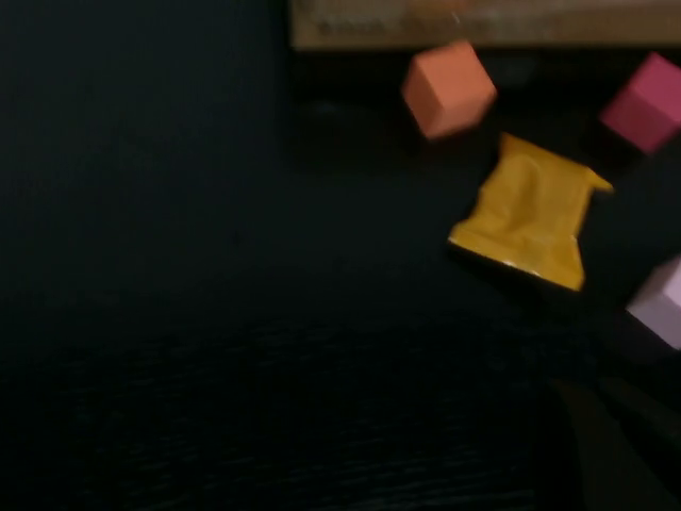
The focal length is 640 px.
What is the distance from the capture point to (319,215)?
37.4 cm

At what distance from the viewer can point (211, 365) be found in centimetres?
33.5

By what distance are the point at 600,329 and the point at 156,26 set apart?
327 millimetres

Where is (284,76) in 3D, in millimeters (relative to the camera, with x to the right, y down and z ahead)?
(-33, -119, 407)

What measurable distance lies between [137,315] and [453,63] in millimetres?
231

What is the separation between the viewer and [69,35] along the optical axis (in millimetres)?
401

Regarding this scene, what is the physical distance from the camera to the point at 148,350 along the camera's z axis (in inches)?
13.16

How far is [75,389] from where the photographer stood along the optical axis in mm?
324

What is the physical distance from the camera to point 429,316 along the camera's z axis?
35.9 cm

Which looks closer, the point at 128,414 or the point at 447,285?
the point at 128,414

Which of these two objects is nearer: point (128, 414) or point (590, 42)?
point (128, 414)

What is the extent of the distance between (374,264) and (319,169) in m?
0.068

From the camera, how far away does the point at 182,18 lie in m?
0.415

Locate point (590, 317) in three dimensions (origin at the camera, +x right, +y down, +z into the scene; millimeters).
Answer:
(145, 31, 370)

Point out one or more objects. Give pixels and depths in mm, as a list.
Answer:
- yellow packet [528,212]: 369 mm

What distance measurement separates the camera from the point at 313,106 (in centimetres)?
40.1

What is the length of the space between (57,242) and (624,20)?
369mm
